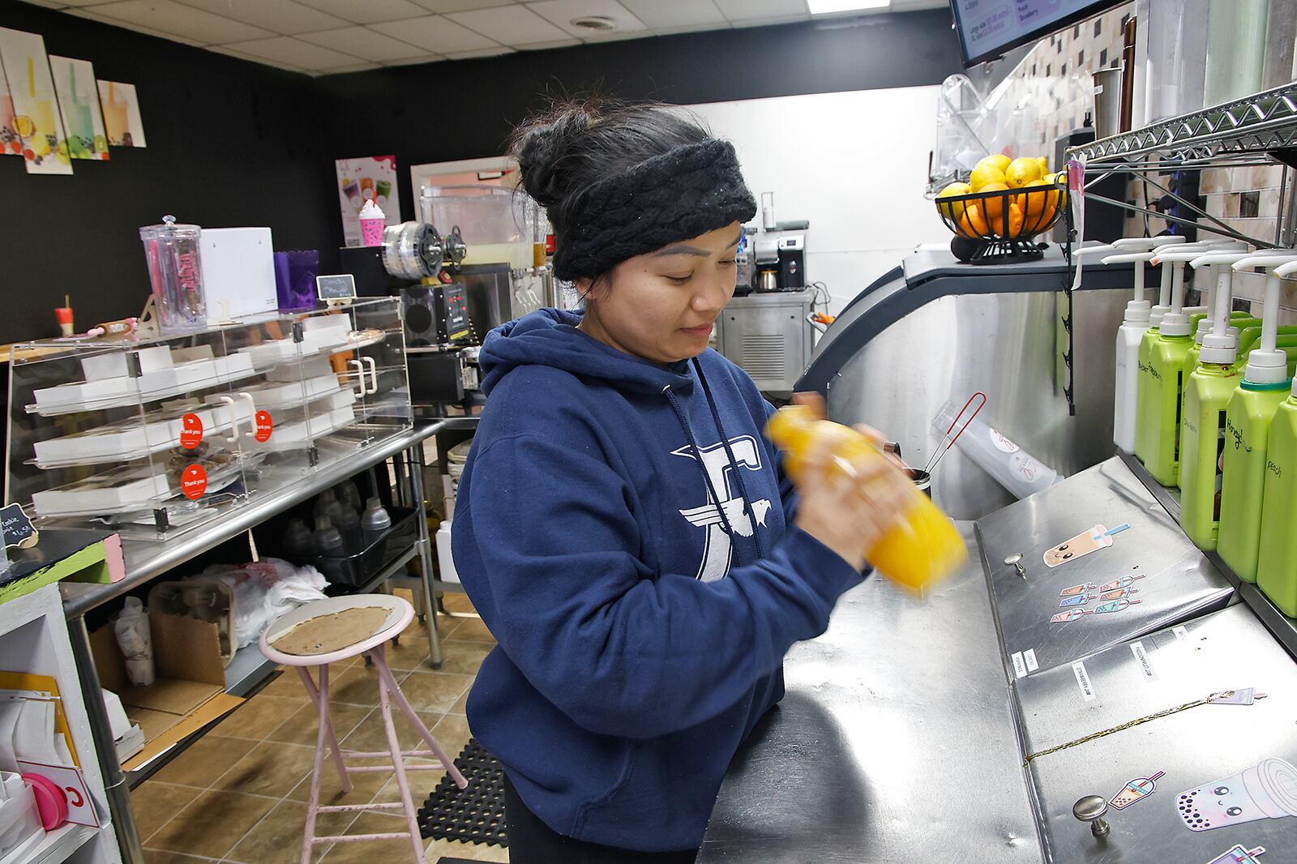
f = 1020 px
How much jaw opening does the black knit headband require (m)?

It measures about 0.10 meters.

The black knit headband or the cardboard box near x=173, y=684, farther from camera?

Farther: the cardboard box

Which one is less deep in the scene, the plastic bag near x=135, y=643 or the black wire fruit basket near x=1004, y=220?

Looks like the black wire fruit basket.

